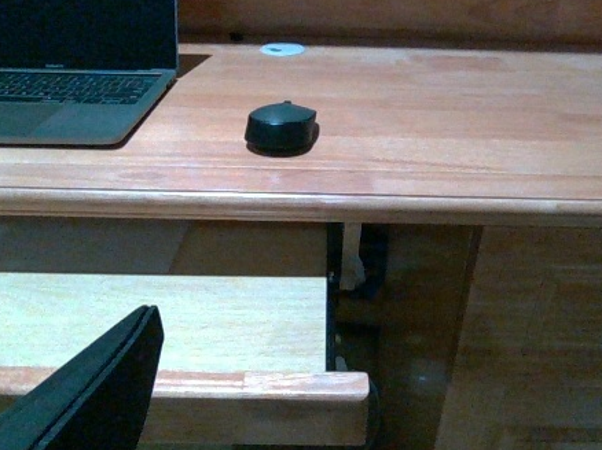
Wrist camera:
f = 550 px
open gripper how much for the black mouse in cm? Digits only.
6.4

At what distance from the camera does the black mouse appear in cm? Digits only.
46.5

